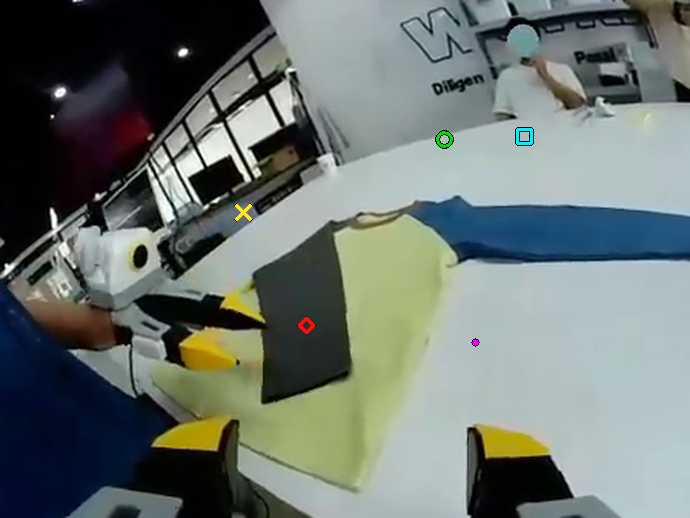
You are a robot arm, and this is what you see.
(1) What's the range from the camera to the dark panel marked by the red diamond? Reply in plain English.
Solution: It's about 34.7cm away.
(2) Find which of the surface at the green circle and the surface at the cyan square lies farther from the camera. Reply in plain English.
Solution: The surface at the green circle is further away.
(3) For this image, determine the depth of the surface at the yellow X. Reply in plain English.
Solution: About 265.1cm.
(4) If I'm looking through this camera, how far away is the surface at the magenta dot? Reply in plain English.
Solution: 23.0cm.
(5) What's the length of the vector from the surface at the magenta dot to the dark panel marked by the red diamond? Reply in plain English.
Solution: I'd say 18.5cm.
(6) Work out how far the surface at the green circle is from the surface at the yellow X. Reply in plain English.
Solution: My estimate is 201.2cm.
